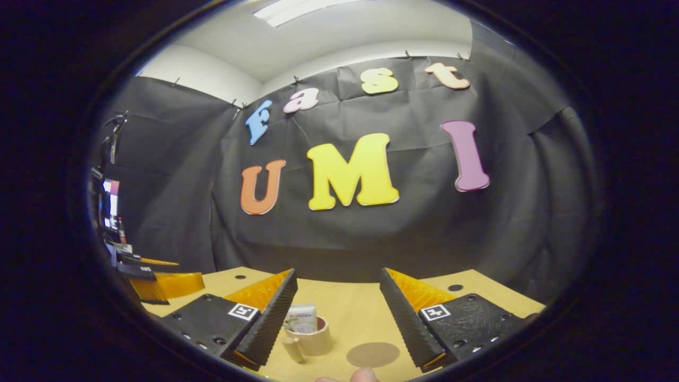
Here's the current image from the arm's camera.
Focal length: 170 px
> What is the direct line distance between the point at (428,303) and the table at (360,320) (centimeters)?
Straight line: 37.7 centimeters.
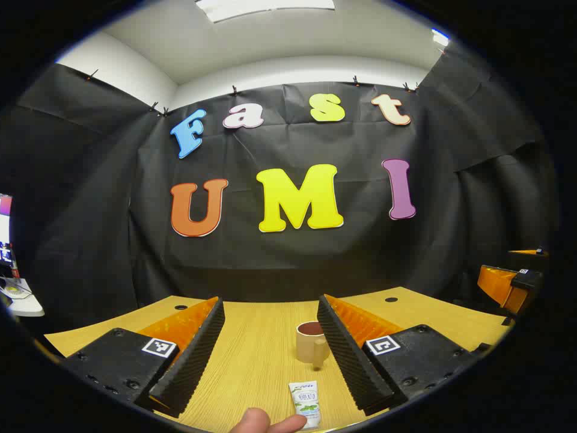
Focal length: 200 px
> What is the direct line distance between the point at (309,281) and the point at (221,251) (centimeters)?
Straight line: 44.8 centimeters.
